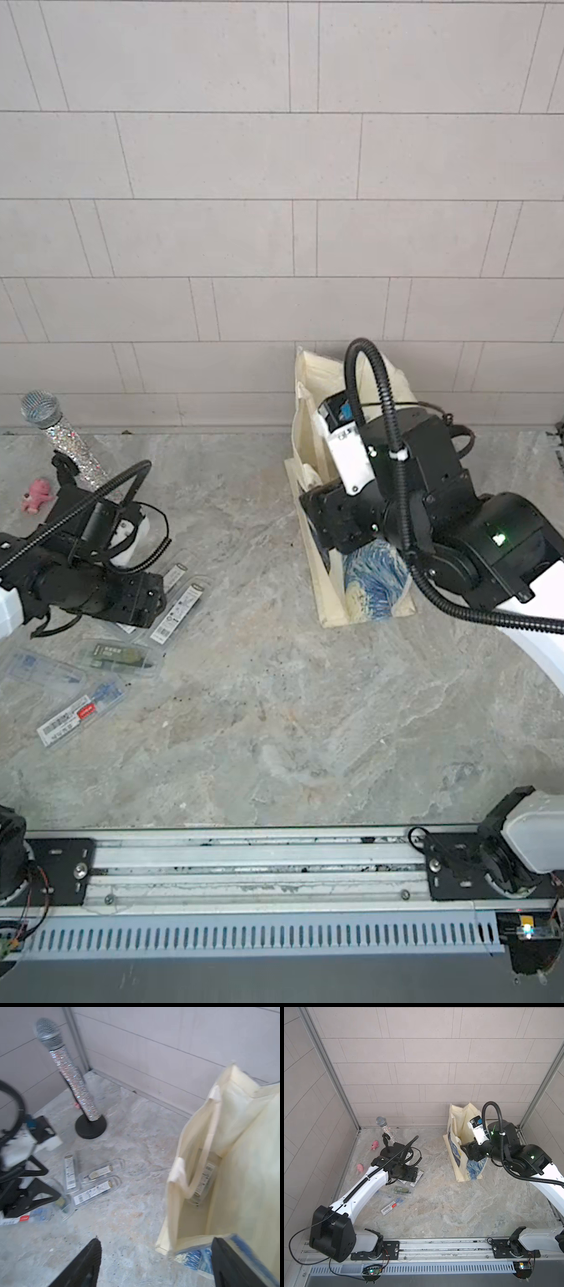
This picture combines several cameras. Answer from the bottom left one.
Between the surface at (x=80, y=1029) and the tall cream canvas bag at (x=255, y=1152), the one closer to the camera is the tall cream canvas bag at (x=255, y=1152).
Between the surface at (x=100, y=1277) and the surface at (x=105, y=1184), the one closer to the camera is the surface at (x=100, y=1277).
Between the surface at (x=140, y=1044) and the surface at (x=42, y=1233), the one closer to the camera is the surface at (x=42, y=1233).
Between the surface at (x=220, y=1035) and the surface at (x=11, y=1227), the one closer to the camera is the surface at (x=220, y=1035).
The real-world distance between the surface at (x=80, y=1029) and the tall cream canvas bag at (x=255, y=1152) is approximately 78 centimetres.
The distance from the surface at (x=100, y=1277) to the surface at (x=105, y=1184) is 22 centimetres.
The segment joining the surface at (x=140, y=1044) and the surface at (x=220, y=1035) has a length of 28 centimetres.
